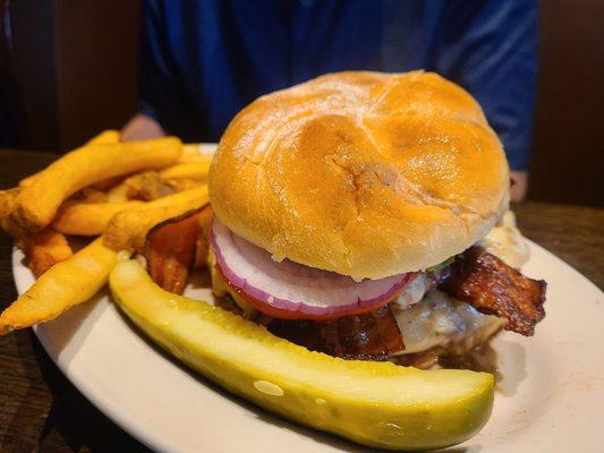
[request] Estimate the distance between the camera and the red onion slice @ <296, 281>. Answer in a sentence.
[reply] The red onion slice @ <296, 281> is at a depth of 34 cm.
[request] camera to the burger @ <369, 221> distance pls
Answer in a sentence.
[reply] The camera is separated from the burger @ <369, 221> by 33 cm.
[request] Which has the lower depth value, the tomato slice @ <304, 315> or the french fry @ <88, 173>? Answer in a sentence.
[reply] Checking the tomato slice @ <304, 315> against the french fry @ <88, 173>, the one with less depth is the tomato slice.
